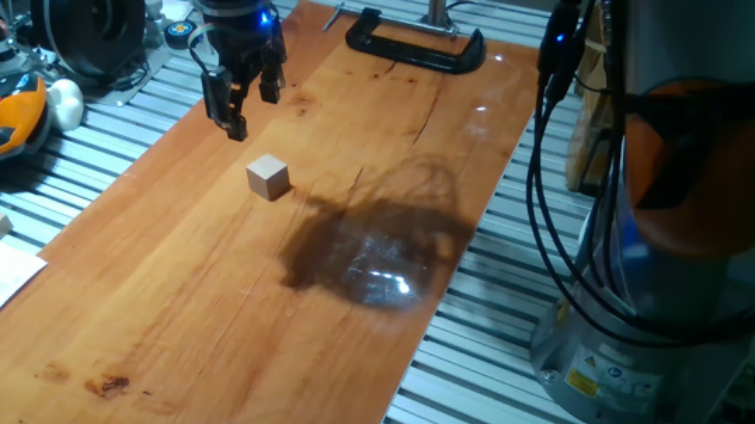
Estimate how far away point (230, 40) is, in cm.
72.4
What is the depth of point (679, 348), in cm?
66.5
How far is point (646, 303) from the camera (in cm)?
65.7
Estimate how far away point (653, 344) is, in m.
0.67
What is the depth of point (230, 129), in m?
0.80
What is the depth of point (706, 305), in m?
0.65
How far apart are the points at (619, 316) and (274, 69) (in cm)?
50.7
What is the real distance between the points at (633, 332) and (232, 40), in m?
0.53
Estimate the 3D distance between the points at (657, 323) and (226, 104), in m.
0.53
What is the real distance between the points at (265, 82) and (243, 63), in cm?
9.1
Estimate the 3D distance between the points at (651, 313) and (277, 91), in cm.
52.6
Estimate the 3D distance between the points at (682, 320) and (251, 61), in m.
0.56
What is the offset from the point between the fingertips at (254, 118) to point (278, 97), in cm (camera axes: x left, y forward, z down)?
-3.0, 1.6, -3.1
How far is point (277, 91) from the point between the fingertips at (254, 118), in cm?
4.8
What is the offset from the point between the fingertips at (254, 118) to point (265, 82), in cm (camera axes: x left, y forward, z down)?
-1.4, 0.5, -4.9
